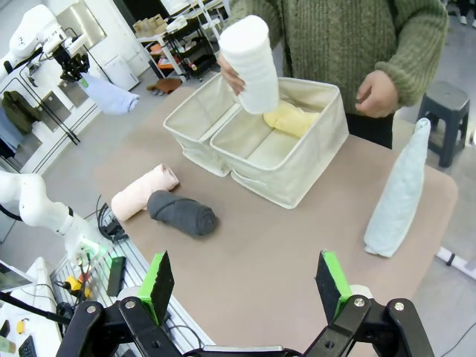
how wide would u say the dark grey towel at pixel (181,212) is
Don't use digits.

Eight centimetres

Which of the two, the stool at pixel (445,103) or the dark grey towel at pixel (181,212), is further from the camera?

The stool

how far away is the stool at pixel (445,103) from the dark grey towel at pixel (181,212)
Don't use digits.

One hundred forty-nine centimetres

